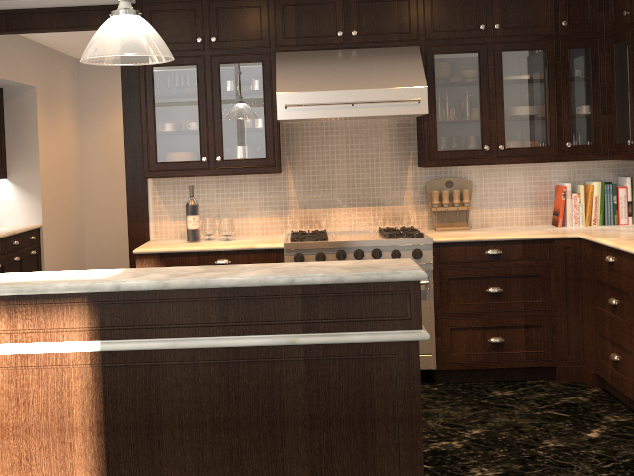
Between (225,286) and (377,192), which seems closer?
(225,286)

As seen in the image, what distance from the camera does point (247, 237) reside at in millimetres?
5958

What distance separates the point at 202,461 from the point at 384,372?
63 centimetres

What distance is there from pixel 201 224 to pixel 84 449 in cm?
310

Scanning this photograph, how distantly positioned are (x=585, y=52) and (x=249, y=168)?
229cm

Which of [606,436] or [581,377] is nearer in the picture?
[606,436]

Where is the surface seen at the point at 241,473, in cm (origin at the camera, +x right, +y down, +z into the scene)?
(-24, 73, 280)

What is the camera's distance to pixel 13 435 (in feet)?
9.12

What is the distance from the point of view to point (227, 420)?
2782mm

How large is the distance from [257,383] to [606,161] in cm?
401

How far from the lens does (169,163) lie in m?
5.68

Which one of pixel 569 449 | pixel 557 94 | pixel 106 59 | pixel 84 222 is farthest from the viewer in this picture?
pixel 84 222

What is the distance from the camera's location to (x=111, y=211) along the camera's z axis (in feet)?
31.3

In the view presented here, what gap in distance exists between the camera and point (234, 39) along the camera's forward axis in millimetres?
5621

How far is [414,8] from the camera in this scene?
18.4ft

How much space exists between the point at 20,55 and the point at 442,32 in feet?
12.6

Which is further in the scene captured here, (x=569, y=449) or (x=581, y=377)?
(x=581, y=377)

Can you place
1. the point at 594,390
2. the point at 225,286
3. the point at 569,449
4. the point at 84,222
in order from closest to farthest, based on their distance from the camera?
the point at 225,286
the point at 569,449
the point at 594,390
the point at 84,222

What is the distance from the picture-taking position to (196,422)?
2783 mm

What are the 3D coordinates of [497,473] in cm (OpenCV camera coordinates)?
(80, 105, 406)

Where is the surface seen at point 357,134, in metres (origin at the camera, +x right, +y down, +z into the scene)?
(0.27, -0.71, 5.98)

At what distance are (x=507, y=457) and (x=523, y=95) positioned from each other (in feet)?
8.04

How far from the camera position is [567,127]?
570cm
